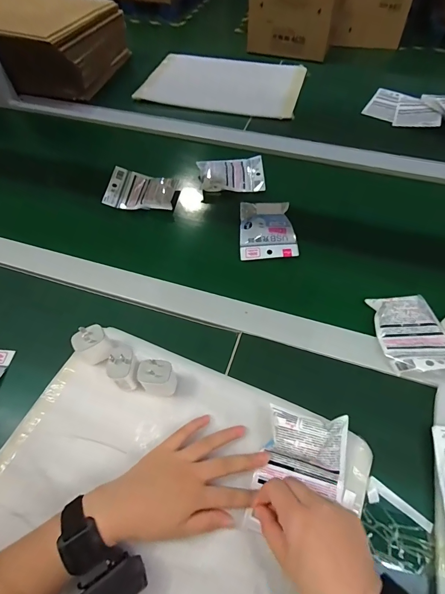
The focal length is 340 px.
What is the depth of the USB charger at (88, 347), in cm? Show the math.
Opposite edges: (70, 342), (111, 342)
True size ~ 5.5 cm
Apparent size = 111 - 70 = 41 px
Depth = focal length * true size / apparent size = 340 * 5.5 / 41 = 45.6 cm
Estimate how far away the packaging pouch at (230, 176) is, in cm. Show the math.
Opposite edges: (199, 179), (264, 173)
True size ~ 13.4 cm
Apparent size = sqrt((264 - 199)**2 + (179 - 173)**2) = 65 px
Depth = focal length * true size / apparent size = 340 * 13.4 / 65 = 70.1 cm
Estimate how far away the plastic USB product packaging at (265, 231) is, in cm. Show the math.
Opposite edges: (239, 236), (296, 237)
True size ~ 10.3 cm
Apparent size = sqrt((296 - 239)**2 + (237 - 236)**2) = 57 px
Depth = focal length * true size / apparent size = 340 * 10.3 / 57 = 61.4 cm
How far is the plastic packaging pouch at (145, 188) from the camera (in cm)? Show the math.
Opposite edges: (105, 191), (172, 206)
True size ~ 13.8 cm
Apparent size = sqrt((172 - 105)**2 + (206 - 191)**2) = 69 px
Depth = focal length * true size / apparent size = 340 * 13.8 / 69 = 68.0 cm
